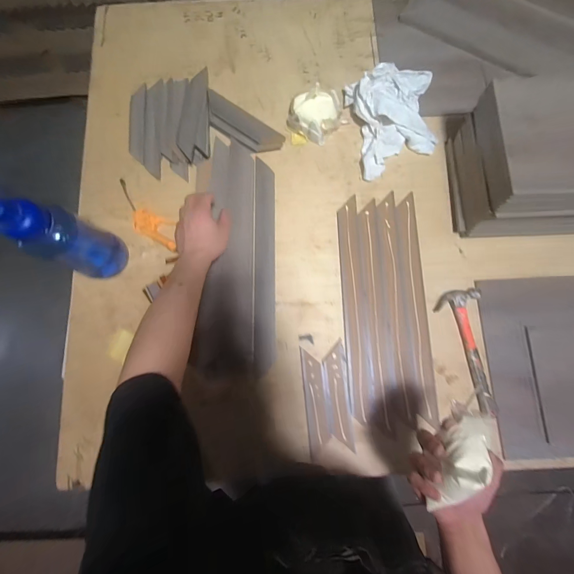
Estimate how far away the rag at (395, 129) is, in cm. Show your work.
Edges: (379, 63), (379, 177)
True span ≈ 27.3 cm
Span in pixels = 177 - 63 = 114 px
Focal length ≈ 290 px
Distance from the camera = focal length * true span / span in pixels = 290 * 27.3 / 114 = 69.4 cm
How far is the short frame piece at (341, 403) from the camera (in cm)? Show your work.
Edges: (339, 339), (353, 452)
True span ≈ 24.1 cm
Span in pixels = sqrt((353 - 339)^2 + (452 - 339)^2) = 114 px
Distance from the camera = focal length * true span / span in pixels = 290 * 24.1 / 114 = 61.3 cm
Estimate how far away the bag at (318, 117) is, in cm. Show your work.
Edges: (317, 82), (317, 144)
True span ≈ 15.0 cm
Span in pixels = 144 - 82 = 62 px
Distance from the camera = focal length * true span / span in pixels = 290 * 15.0 / 62 = 70.2 cm
